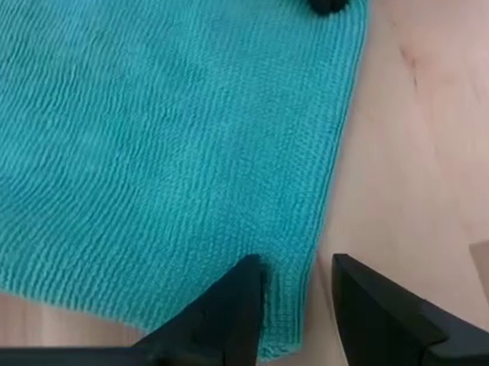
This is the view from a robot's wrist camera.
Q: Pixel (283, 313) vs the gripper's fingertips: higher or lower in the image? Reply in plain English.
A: In the image, pixel (283, 313) appears lower than the gripper's fingertips.
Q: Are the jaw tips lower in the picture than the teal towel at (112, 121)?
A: Yes.
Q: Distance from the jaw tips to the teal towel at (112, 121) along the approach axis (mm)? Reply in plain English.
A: Along the gripper's pointing direction, the teal towel at (112, 121) lies ahead of the fingertips by 35 mm.
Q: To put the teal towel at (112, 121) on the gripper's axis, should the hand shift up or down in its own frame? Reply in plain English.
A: In the tool frame, pointing straight at the teal towel at (112, 121) requires the gripper to move up.
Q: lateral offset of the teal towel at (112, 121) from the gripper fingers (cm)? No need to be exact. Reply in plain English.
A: Measured sideways from the fingers, the position of the teal towel at (112, 121) is 6 cm to the left.
